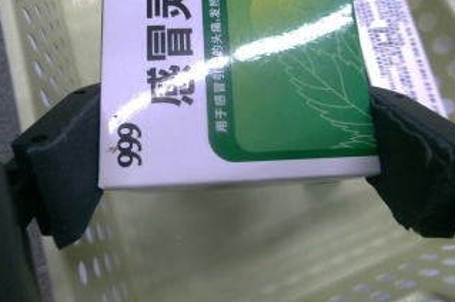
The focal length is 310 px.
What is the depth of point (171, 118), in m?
0.076
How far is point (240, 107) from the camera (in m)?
0.077
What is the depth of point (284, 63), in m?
0.080
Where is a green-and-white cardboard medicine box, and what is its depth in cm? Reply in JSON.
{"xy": [236, 103], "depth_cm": 7.7}
